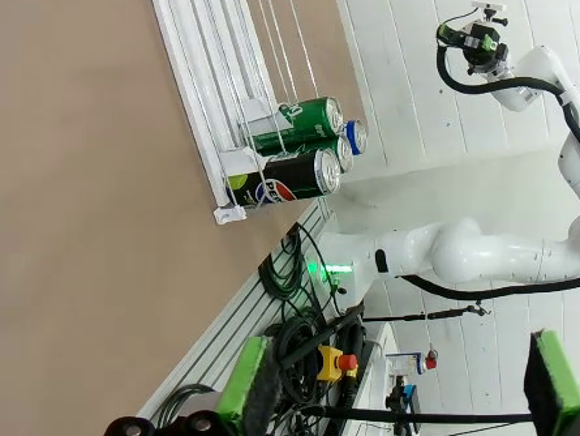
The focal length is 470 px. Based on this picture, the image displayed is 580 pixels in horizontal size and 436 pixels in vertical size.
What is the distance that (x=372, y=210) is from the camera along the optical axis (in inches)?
88.06

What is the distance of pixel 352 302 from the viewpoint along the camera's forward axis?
1.162 m

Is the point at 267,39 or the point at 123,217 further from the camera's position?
the point at 267,39

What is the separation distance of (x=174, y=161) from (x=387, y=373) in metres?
0.978

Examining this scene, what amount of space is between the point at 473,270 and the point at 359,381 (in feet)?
1.563

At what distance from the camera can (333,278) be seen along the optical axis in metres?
1.112

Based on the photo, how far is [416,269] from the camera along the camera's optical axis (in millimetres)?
1053

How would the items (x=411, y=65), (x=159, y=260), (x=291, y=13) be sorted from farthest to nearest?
(x=411, y=65)
(x=291, y=13)
(x=159, y=260)

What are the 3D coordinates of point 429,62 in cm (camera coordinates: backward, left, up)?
(-185.7, -58.3, 65.8)

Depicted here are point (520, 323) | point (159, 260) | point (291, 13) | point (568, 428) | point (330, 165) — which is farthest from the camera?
point (520, 323)

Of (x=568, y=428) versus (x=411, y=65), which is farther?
(x=411, y=65)

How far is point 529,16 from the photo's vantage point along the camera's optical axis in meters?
1.606

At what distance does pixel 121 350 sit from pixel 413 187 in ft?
6.058

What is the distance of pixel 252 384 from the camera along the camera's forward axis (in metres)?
0.116

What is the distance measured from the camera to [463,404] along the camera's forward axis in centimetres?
249.4

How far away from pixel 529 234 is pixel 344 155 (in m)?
1.659

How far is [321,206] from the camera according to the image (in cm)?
121.2

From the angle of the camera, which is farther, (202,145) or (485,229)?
(485,229)

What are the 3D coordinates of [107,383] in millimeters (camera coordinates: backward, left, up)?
(-401, 172, -154)

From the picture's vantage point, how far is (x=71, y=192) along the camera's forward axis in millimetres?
392

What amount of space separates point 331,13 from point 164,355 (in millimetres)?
854

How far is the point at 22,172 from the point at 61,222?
0.186ft

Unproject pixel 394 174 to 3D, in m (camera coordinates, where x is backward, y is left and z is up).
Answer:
(-2.117, -0.476, 0.199)
